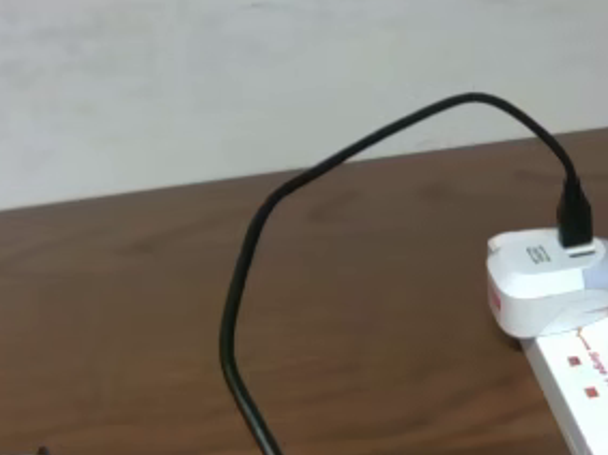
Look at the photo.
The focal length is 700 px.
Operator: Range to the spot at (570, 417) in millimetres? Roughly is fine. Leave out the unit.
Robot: 287
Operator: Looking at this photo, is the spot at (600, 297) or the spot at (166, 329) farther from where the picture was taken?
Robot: spot at (166, 329)
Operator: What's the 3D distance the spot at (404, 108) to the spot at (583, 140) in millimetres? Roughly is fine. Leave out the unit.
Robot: 159
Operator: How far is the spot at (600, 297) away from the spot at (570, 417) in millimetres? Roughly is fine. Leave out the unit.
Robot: 65
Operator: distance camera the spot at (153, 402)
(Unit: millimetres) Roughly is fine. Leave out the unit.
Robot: 384
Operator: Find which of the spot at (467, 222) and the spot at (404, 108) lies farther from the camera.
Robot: spot at (404, 108)
